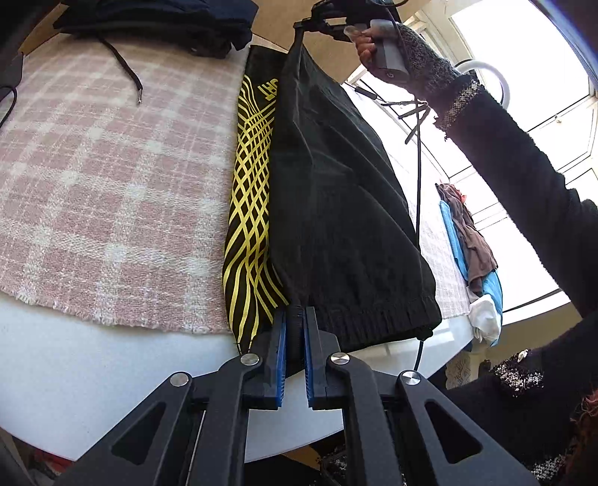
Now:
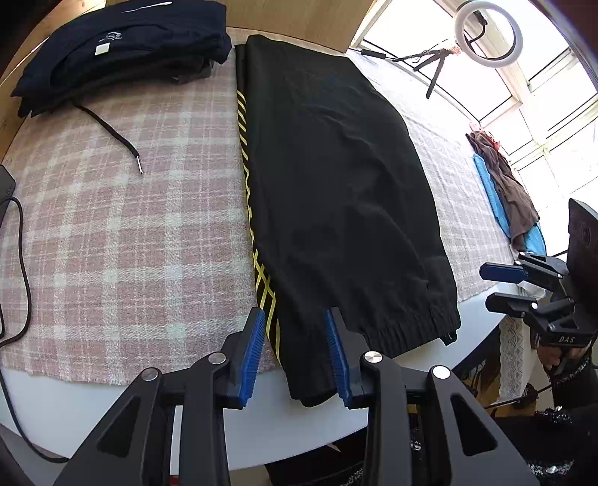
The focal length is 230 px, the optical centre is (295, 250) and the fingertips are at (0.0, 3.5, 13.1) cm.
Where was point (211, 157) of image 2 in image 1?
[206, 113]
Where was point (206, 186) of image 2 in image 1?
[195, 132]
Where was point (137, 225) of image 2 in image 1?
[116, 141]
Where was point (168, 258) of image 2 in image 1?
[135, 177]
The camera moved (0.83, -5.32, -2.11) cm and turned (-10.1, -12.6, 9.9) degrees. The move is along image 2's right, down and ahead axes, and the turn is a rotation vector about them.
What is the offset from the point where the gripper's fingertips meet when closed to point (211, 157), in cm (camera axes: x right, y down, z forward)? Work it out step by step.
Same point in image 1: (206, 113)
Lens distortion: too large to triangulate
Depth ≈ 17.2 cm
Right of the camera ≈ -7.0 cm
Down from the camera ≈ -7.7 cm
From the fingertips = (right, down, depth) - fingertips = (-7.0, -7.7, 17.2) - (0.0, 3.5, 13.1) = (-7.0, -11.2, 4.1) cm
If I closed now, would that point be between the fingertips? no
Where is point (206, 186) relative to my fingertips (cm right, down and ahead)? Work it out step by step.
Same point in image 1: (195, 132)
Lens distortion: too large to triangulate
Depth ≈ 16.4 cm
Right of the camera ≈ -6.9 cm
Down from the camera ≈ -4.9 cm
From the fingertips = (right, down, depth) - fingertips = (-6.9, -4.9, 16.4) - (0.0, 3.5, 13.1) = (-6.9, -8.4, 3.3) cm
If I closed now, would that point be between the fingertips? no
